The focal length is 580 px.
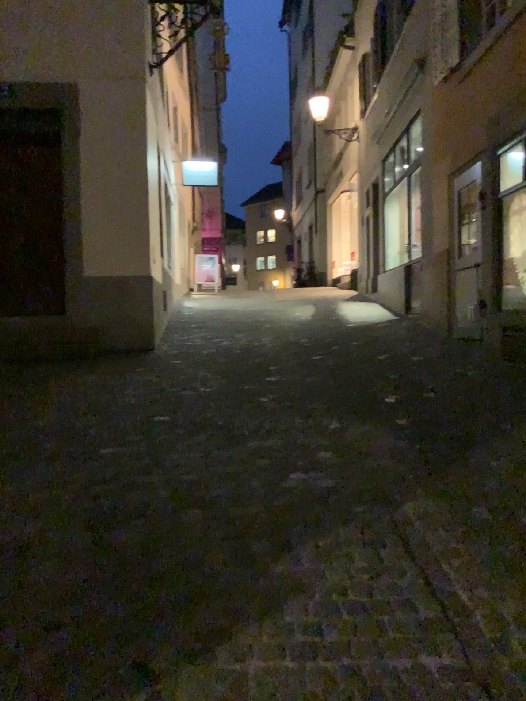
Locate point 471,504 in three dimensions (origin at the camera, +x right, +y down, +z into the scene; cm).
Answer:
(104, 80, 287)

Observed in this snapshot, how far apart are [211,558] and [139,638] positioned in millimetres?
527

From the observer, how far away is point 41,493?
292 centimetres

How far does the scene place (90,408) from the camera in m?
4.35

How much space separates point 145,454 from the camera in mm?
3469

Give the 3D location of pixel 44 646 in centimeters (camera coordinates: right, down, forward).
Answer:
(-69, 96, 183)

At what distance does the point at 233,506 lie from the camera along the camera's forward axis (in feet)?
9.30

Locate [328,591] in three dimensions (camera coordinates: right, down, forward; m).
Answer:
(0.25, 0.92, 2.15)

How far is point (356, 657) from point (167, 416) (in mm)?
2626

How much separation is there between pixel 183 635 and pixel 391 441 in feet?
7.31

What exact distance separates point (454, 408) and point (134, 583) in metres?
3.00

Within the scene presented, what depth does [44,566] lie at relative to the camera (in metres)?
2.27

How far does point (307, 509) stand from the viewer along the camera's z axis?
9.26 ft

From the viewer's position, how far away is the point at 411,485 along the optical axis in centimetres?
312

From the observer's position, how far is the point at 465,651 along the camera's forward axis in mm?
1844

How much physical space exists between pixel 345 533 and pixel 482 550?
576mm

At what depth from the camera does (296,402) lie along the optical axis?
4.66 meters
